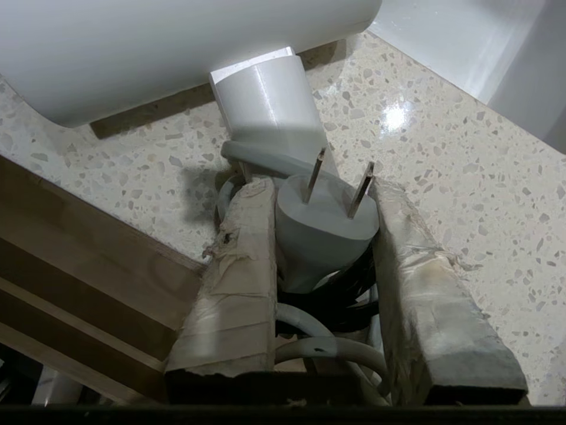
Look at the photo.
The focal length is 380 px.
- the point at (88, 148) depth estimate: 166 mm.
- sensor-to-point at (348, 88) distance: 171 mm.
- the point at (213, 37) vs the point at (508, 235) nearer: The point at (213, 37).
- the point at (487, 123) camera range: 177 mm.
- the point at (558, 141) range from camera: 213 mm.
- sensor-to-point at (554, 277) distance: 182 mm.
